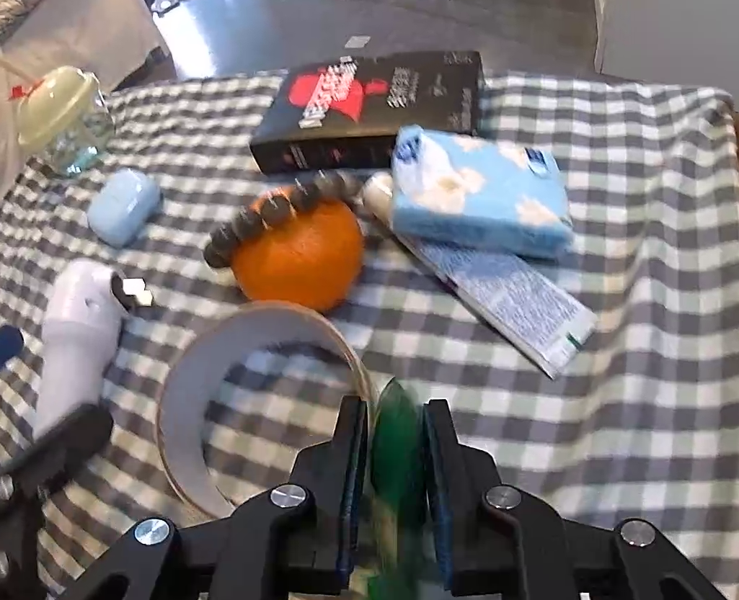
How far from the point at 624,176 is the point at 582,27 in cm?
140.7

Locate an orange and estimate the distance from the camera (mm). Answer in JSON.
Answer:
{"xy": [300, 260], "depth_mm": 166}

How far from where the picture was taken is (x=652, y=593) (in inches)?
1.87

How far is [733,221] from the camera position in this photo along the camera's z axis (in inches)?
5.48

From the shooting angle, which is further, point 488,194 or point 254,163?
point 254,163

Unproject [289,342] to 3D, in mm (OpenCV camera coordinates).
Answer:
(-34, 18, 184)

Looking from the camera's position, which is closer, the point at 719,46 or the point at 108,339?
the point at 108,339

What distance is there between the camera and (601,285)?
0.170 metres

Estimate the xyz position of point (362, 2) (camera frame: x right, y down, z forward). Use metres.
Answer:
(-0.043, -1.146, 1.440)

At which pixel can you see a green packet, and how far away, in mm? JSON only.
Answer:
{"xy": [396, 461], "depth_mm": 107}

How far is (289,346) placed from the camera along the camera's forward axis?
7.36 inches

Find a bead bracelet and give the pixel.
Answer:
[277, 210]

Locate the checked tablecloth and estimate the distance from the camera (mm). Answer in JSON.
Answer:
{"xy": [645, 389], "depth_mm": 131}

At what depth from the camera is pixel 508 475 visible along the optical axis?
14.4 cm

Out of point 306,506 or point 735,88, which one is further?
point 735,88

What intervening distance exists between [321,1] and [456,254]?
1826 mm

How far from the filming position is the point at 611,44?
924mm

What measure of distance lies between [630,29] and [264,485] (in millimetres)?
1263

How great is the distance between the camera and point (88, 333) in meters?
0.183

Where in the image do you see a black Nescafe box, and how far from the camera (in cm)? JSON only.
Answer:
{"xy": [378, 108], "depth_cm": 21.5}

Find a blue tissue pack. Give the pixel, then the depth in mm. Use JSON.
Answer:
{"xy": [479, 196], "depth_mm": 168}

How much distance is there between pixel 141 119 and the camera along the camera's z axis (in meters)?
0.314

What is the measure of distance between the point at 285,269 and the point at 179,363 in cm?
5.7
